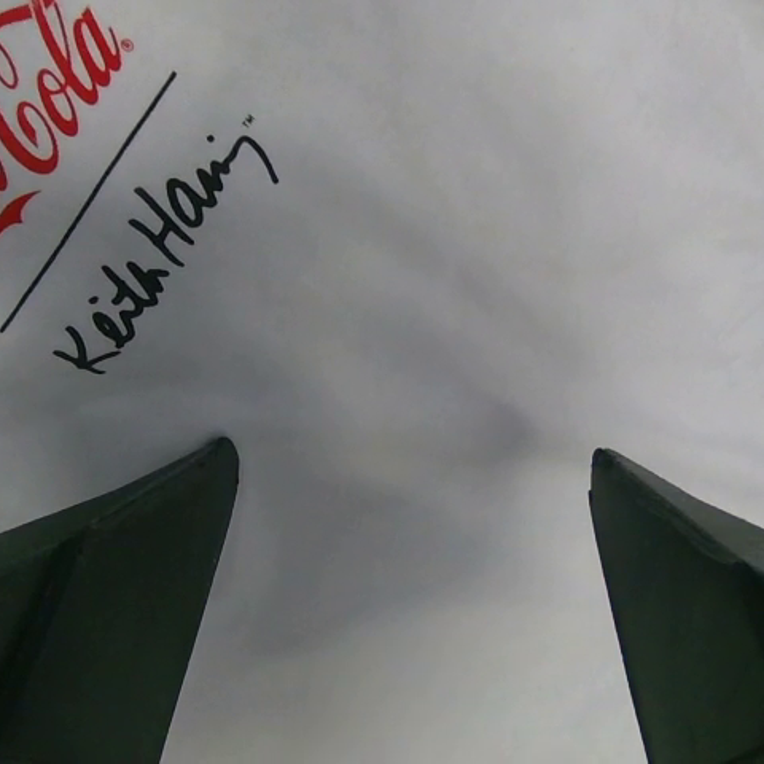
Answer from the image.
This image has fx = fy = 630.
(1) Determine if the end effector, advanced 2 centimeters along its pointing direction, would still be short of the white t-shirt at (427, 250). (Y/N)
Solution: Y
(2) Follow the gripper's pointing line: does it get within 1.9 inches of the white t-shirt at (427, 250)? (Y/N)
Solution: Y
